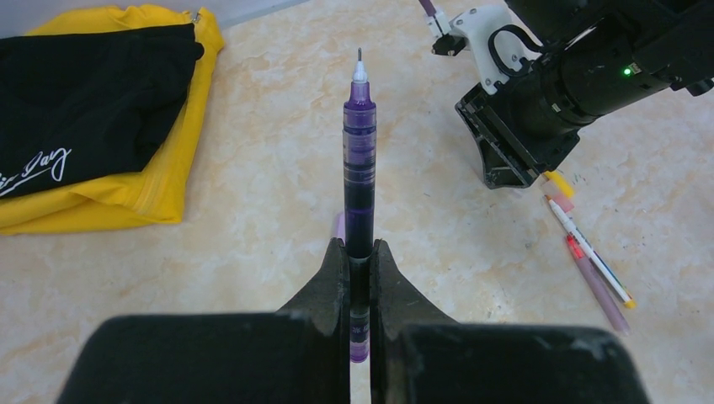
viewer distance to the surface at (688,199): 16 inches
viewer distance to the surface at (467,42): 12 inches
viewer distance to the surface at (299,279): 15 inches
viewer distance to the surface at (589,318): 14 inches
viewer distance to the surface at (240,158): 17 inches
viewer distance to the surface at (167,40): 16 inches
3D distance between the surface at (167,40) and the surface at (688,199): 24 inches
